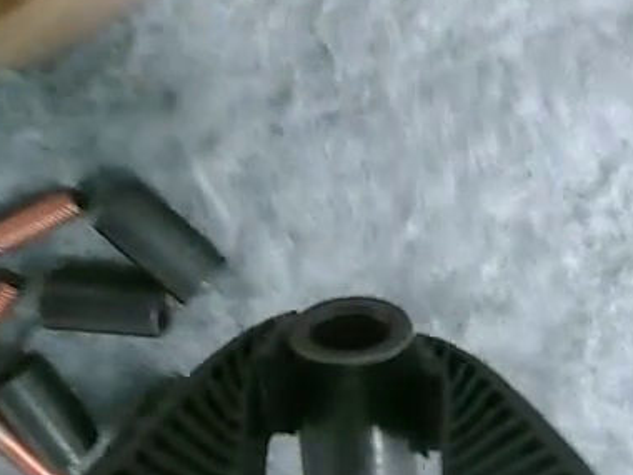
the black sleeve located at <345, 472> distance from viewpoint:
12cm.
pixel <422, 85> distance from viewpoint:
20cm.
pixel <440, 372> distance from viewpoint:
11cm.
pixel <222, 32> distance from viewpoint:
20cm.
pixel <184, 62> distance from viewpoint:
20cm.
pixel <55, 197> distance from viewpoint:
22cm.
